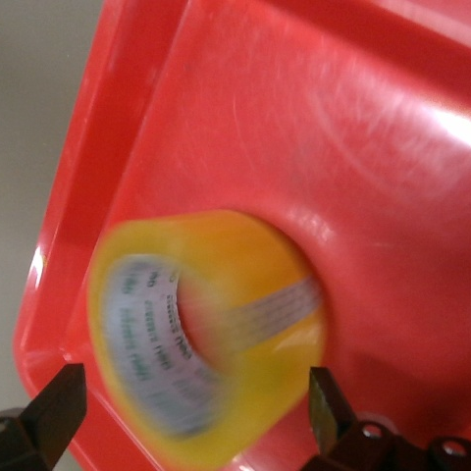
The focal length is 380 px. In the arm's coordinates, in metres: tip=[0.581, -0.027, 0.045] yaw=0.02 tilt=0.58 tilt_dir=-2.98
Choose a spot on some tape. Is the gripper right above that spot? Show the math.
Tape: at (198, 392)
Spot straight below the gripper: (254, 332)
Error right in the picture: about -0.016 m
Error up in the picture: about -0.025 m
Picture right, in the arm's axes = (cos(yaw), sin(yaw)) = (cos(0.02), sin(0.02)) = (1.000, 0.020)
Picture up, in the arm's axes = (-sin(yaw), cos(yaw)) = (-0.020, 1.000)
Move = error right * picture right + error up * picture up = -0.016 * (1.000, 0.020) + (-0.025) * (-0.020, 1.000) = (-0.015, -0.025) m
New position = tip + move = (0.581, -0.027) + (-0.015, -0.025) = (0.566, -0.052) m
Distance to move = sqrt((-0.015)^2 + (-0.025)^2) = 0.029 m
Lined up (within 0.02 m)? 0.029 >= 0.02, so no
